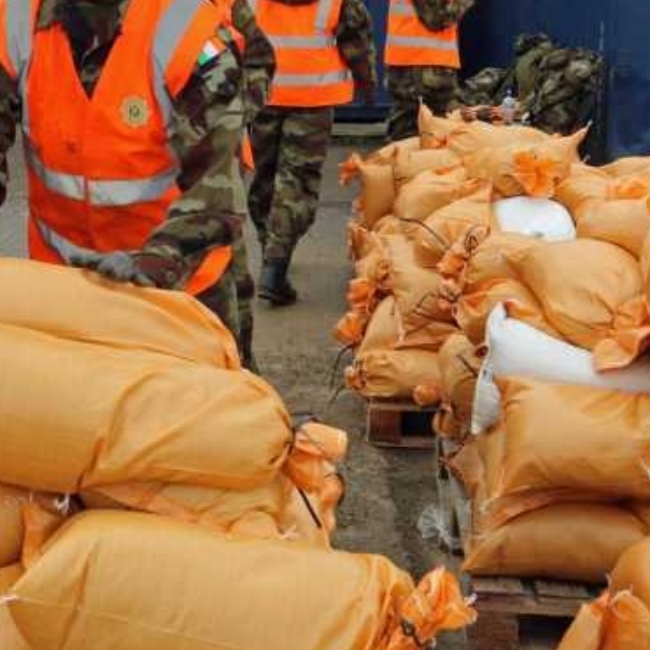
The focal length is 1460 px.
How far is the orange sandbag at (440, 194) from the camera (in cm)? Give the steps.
Edge pixels: (392, 212), (466, 171)
True span: about 33.9 cm
Span in the image = sqrt((466 - 392)^2 + (212 - 171)^2) = 85 px
Distance from the camera = focal length * true span / span in the image = 1460 * 33.9 / 85 = 582.3 cm
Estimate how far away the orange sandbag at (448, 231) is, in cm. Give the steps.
Edge pixels: (415, 252), (492, 196)
True span: about 33.7 cm
Span in the image = sqrt((492 - 415)^2 + (252 - 196)^2) = 95 px
Distance from the camera = focal length * true span / span in the image = 1460 * 33.7 / 95 = 517.9 cm
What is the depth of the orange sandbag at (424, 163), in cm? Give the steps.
Edge pixels: (394, 177), (456, 157)
True span: about 29.2 cm
Span in the image = sqrt((456 - 394)^2 + (177 - 157)^2) = 65 px
Distance from the camera = focal length * true span / span in the image = 1460 * 29.2 / 65 = 655.9 cm
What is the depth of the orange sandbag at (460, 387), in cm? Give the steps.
Edge pixels: (463, 334), (446, 438)
True span: about 30.7 cm
Span in the image = sqrt((463 - 446)^2 + (438 - 334)^2) = 105 px
Distance from the camera = focal length * true span / span in the image = 1460 * 30.7 / 105 = 426.9 cm
